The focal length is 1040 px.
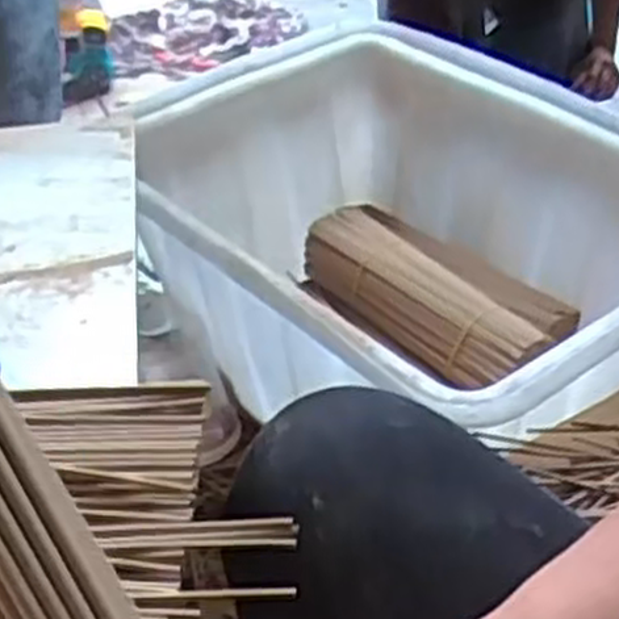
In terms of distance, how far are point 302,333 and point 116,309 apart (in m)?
0.21

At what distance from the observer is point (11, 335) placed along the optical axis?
24.58 inches

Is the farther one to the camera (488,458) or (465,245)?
(465,245)

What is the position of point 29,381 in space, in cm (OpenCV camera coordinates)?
(-17.1, 4.5, 63.3)

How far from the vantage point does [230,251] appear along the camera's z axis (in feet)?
2.86

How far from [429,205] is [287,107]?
0.19 meters

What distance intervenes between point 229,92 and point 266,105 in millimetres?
43

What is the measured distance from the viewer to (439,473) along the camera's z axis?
49.4cm

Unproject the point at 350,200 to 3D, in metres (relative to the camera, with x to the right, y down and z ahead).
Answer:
(0.048, -0.127, 1.242)

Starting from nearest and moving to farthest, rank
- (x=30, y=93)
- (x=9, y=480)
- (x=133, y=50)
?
1. (x=9, y=480)
2. (x=30, y=93)
3. (x=133, y=50)

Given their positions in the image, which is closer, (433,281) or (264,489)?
(264,489)

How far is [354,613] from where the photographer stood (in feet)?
1.61

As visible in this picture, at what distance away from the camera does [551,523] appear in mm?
482

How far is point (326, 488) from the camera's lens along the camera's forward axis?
1.643 ft

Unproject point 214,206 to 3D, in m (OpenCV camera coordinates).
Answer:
(-0.105, -0.112, 1.166)

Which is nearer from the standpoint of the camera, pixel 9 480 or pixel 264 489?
pixel 9 480

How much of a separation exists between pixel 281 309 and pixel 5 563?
0.62 metres

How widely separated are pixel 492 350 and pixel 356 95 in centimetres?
34.2

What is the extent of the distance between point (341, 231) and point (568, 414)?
0.37m

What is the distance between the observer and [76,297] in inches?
25.58

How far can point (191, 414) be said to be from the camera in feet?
1.74

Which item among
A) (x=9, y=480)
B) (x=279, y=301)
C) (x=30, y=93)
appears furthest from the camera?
(x=30, y=93)

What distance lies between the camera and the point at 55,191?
752 mm
